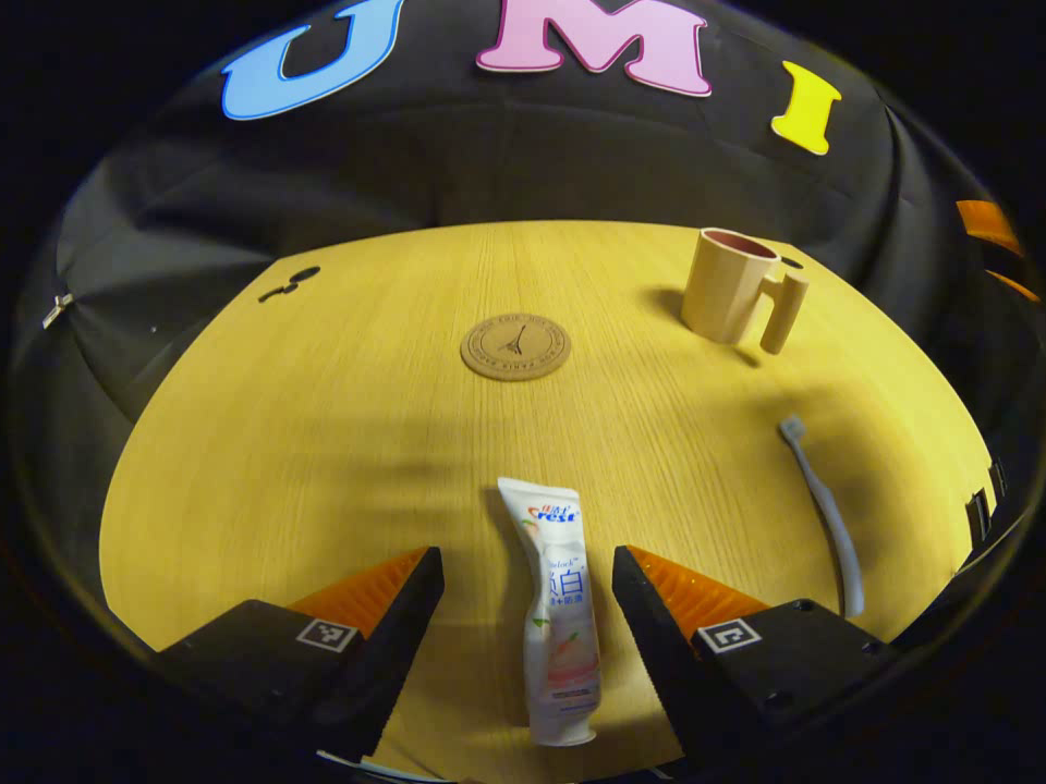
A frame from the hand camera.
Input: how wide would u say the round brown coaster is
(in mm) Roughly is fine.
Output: around 89 millimetres
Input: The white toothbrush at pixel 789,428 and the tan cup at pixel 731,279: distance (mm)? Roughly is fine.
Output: around 145 millimetres
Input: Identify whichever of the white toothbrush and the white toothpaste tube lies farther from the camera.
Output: the white toothbrush
